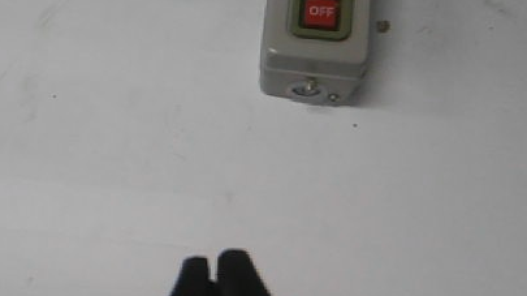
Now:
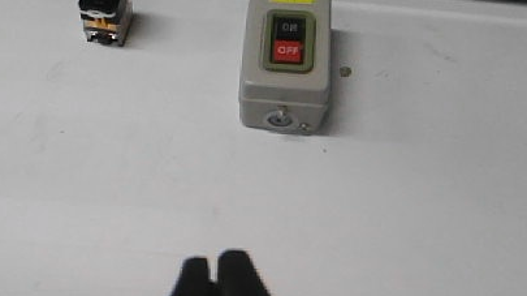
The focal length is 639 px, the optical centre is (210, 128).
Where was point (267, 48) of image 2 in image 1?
[296, 8]
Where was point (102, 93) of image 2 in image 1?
[100, 47]
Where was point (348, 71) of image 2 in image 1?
[386, 25]
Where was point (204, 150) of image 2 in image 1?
[218, 122]
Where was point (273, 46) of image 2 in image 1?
[304, 5]
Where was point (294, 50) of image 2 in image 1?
[329, 11]
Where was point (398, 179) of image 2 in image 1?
[438, 161]
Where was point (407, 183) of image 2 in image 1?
[448, 166]
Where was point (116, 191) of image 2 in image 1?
[117, 170]
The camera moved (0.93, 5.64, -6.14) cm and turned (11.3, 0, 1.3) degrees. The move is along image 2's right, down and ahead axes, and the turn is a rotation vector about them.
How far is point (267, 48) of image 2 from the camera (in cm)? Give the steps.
Same point in image 1: (296, 8)
Lens distortion: small
Corrected for the turn = (296, 8) rotated by (-11.3, 0, -1.3) degrees = (293, 134)
Disparity in y = 134 - 48 = 86 px
Pixels from centre = 134 - 128 = 6 px
Depth = (focal length × move down - pixels from centre × move ahead) / disparity = (639 × 5.64 - 6 × (-6.14)) / 86 = (3603.96 - (-36.84)) / 86 = 3640.8 / 86 = 42.3 cm
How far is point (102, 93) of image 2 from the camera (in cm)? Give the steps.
Same point in image 1: (100, 47)
Lens distortion: small
Corrected for the turn = (100, 47) rotated by (-11.3, 0, -1.3) degrees = (100, 176)
Disparity in y = 176 - 93 = 83 px
Pixels from centre = 176 - 128 = 48 px
Depth = (focal length × move down - pixels from centre × move ahead) / disparity = (639 × 5.64 - 48 × (-6.14)) / 83 = (3603.96 - (-294.72)) / 83 = 3898.68 / 83 = 47.0 cm
